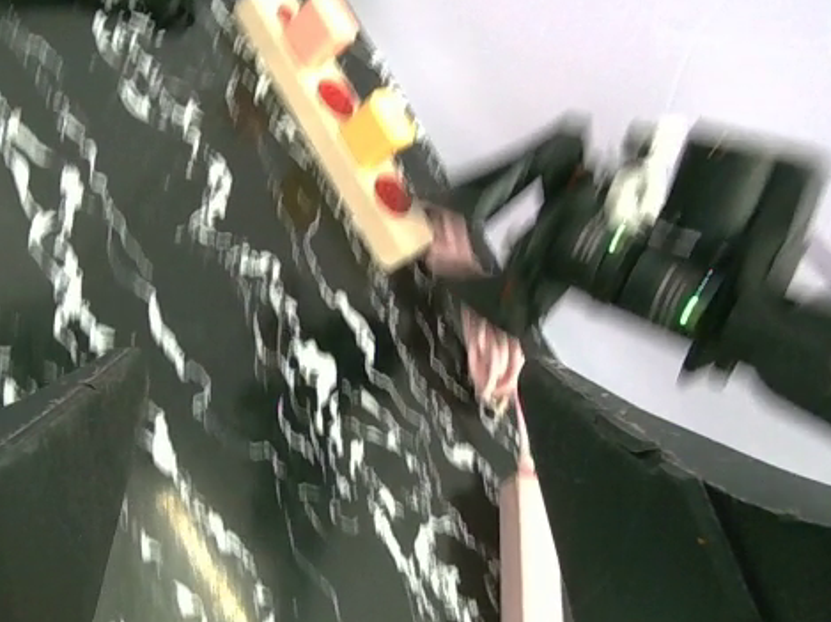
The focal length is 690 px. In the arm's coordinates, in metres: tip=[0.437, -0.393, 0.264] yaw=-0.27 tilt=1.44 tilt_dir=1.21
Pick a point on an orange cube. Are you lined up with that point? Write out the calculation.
Orange cube: pixel (323, 29)
Going straight down, the gripper lands at: (15, 545)
Gap right in the image ≈ 0.108 m
Gap up in the image ≈ 0.370 m
Image right, in the arm's axes = (cos(yaw), sin(yaw)) = (cos(-0.27), sin(-0.27)) = (0.964, -0.267)
Image up, in the arm's axes = (-sin(yaw), cos(yaw)) = (0.267, 0.964)
Move = gap right × image right + gap up × image up = 0.108 × (0.964, -0.267) + 0.370 × (0.267, 0.964) = (0.203, 0.328) m
New position = tip + move = (0.437, -0.393) + (0.203, 0.328) = (0.640, -0.065) m
Length of the move = √(0.203² + 0.328²) = 0.386 m
Lined up (within 0.02 m)? 0.386 ≥ 0.02, so no
